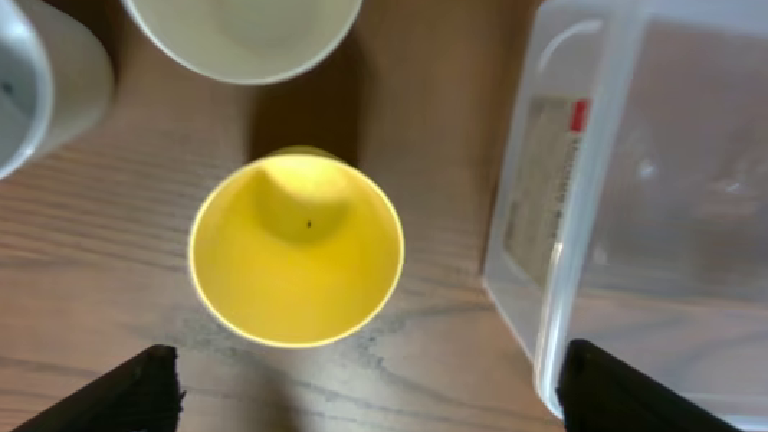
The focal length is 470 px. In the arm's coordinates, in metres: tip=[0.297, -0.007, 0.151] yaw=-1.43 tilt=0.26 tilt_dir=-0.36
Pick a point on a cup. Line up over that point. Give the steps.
Cup: pixel (296, 241)
Spot straight below the gripper: (321, 196)
Gap right in the image ≈ -0.013 m
Gap up in the image ≈ -0.024 m
Image right, in the arm's axes = (cos(yaw), sin(yaw)) = (cos(-1.43), sin(-1.43)) = (0.140, -0.990)
Image up, in the arm's axes = (-sin(yaw), cos(yaw)) = (0.990, 0.140)
Move = gap right × image right + gap up × image up = -0.013 × (0.140, -0.990) + (-0.024) × (0.990, 0.140) = (-0.026, 0.010) m
Goal = tip + move = (0.297, -0.007) + (-0.026, 0.010) = (0.271, 0.003) m
Length of the move = √((-0.026)² + 0.010²) = 0.028 m
Lined up to begin with (within 0.02 m)? 0.028 ≥ 0.02, so no
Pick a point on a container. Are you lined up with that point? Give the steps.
Container: pixel (652, 259)
Spot straight below the gripper: (321, 196)
Gap right in the image ≈ 0.203 m
Gap up in the image ≈ -0.045 m
Image right, in the arm's axes = (cos(yaw), sin(yaw)) = (cos(-1.43), sin(-1.43)) = (0.140, -0.990)
Image up, in the arm's axes = (-sin(yaw), cos(yaw)) = (0.990, 0.140)
Move = gap right × image right + gap up × image up = 0.203 × (0.140, -0.990) + (-0.045) × (0.990, 0.140) = (-0.016, -0.207) m
Goal = tip + move = (0.297, -0.007) + (-0.016, -0.207) = (0.281, -0.214) m
Length of the move = √((-0.016)² + (-0.207)²) = 0.208 m
Lined up (within 0.02 m)? 0.208 ≥ 0.02, so no
